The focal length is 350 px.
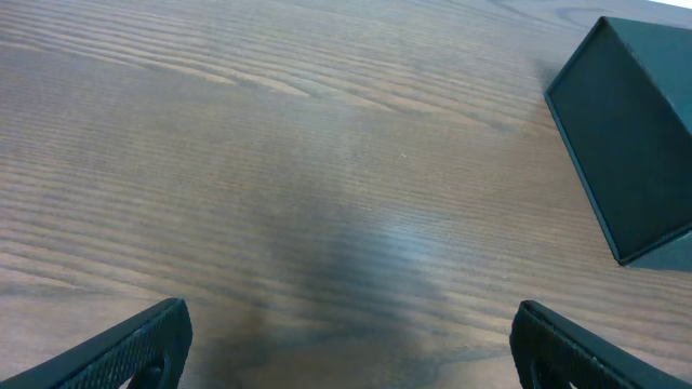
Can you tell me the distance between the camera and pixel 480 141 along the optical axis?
0.295 m

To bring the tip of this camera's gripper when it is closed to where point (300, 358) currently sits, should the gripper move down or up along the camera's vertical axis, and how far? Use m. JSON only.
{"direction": "down", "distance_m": 0.051}

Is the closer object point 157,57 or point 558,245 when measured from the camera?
point 558,245

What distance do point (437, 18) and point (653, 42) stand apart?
8.22 inches

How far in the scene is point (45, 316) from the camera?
0.579ft

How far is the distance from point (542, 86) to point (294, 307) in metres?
0.326

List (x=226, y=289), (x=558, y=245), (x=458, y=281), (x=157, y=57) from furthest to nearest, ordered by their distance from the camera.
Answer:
(x=157, y=57)
(x=558, y=245)
(x=458, y=281)
(x=226, y=289)

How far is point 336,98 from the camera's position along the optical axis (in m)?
0.299

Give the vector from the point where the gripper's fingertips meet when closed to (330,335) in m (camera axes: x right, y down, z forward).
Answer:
(-0.009, 0.042, 0.095)

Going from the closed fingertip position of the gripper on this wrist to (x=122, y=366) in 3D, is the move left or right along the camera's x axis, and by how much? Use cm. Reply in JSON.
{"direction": "left", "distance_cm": 4.5}

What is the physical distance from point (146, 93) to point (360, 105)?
0.171 m

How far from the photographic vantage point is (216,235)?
0.703 feet

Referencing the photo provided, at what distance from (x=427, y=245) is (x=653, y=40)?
0.776ft

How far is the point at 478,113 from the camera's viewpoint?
315mm

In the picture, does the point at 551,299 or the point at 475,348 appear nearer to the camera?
the point at 475,348

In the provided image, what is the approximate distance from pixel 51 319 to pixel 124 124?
5.43 inches

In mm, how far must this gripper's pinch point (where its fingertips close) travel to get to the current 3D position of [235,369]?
111

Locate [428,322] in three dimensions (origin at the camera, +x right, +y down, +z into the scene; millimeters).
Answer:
(46, 73, 202)

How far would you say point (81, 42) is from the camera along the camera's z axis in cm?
29.7

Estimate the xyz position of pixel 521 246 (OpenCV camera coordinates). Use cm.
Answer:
(11.8, 3.5, 24.0)

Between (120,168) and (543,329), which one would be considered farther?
(120,168)

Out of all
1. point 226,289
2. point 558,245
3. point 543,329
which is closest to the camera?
point 543,329

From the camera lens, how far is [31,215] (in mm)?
205

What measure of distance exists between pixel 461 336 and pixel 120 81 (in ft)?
1.014

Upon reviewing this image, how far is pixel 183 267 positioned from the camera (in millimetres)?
200

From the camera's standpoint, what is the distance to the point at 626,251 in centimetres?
23.9

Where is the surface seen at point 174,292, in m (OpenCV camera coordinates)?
(-0.096, 0.053, 0.192)
